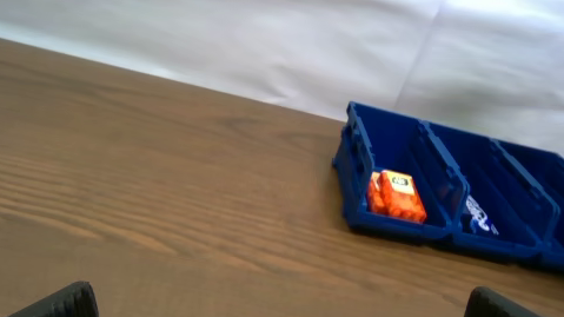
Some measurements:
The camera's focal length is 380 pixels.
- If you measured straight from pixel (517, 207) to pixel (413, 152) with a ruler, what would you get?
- 125 millimetres
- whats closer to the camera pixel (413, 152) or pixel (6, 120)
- Pixel (6, 120)
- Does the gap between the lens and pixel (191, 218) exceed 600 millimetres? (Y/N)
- N
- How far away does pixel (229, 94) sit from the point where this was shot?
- 596 millimetres
